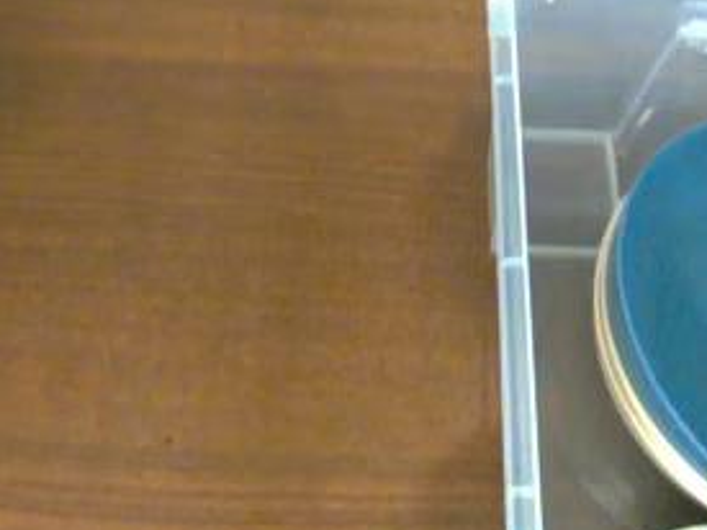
Q1. Give the depth of the spot at column 458, row 438 relative to the camera. Reply in plain English.
A1. Relative to the camera, the spot at column 458, row 438 sits at a depth of 41.7 cm.

Q2. In this image, which is closer: the spot at column 680, row 307 or the spot at column 24, row 171? Reply in plain English.
A2. For the spot at column 680, row 307 versus the spot at column 24, row 171, closer to the camera is the spot at column 680, row 307.

Q3. Depth of the spot at column 469, row 279 from the viewer? Reply in plain English.
A3. The depth of the spot at column 469, row 279 is 45.0 cm.

